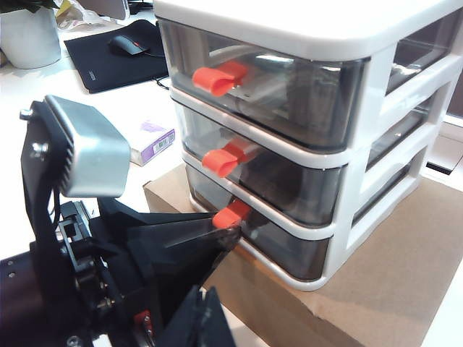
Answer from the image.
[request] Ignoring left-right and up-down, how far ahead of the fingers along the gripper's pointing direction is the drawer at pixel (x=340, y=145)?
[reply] 6.7 cm more.
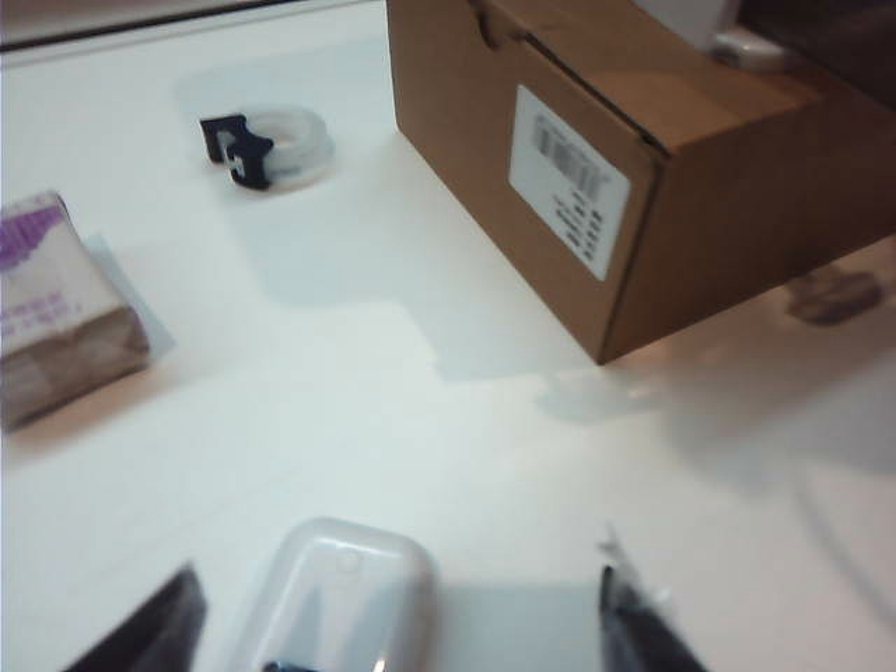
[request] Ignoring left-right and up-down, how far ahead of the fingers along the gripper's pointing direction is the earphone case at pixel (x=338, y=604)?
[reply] 4.1 cm more.
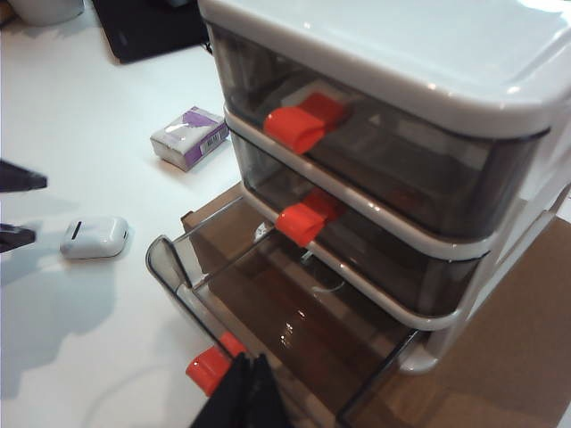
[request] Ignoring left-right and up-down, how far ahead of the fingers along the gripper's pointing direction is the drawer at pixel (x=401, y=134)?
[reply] 5.0 cm more.
